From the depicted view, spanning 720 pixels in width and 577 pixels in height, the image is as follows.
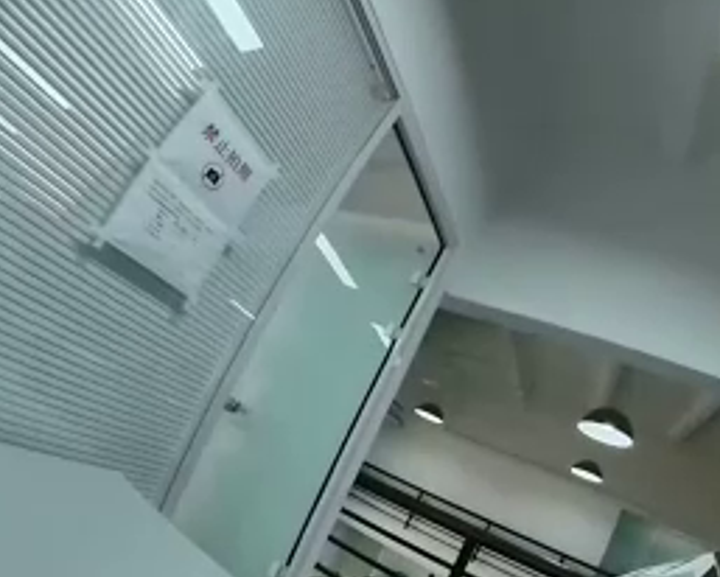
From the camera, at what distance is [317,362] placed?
6.101 feet

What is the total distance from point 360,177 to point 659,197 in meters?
1.97

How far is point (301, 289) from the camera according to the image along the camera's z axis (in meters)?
1.68

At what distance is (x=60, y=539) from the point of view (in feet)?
1.78

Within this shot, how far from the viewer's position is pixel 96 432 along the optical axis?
1025mm

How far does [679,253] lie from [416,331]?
1639 millimetres

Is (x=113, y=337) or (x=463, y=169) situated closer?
(x=113, y=337)

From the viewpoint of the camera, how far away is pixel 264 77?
50.85 inches

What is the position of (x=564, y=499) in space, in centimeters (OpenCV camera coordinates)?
(274.7, 275.1, 473.8)

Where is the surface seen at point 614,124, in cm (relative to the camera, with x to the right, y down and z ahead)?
(155.0, -113.7, 247.1)

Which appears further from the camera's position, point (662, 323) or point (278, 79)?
point (662, 323)

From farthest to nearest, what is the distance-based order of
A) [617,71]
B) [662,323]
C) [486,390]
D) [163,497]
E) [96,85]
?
[486,390] → [617,71] → [662,323] → [163,497] → [96,85]

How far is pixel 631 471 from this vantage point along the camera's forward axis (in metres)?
4.61

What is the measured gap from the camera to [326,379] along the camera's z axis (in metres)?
1.92

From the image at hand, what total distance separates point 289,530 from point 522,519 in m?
4.36

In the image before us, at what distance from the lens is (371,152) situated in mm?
1745

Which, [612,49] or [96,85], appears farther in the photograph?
[612,49]

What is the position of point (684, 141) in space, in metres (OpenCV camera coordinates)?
(1.918, -1.044, 2.233)

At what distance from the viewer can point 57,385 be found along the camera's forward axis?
3.071ft

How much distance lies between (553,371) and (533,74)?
394.3cm

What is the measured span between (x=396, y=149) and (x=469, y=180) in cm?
66.4

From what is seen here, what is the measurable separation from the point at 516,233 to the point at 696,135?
1287 millimetres

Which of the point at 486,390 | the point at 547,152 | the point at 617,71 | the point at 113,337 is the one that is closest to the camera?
the point at 113,337
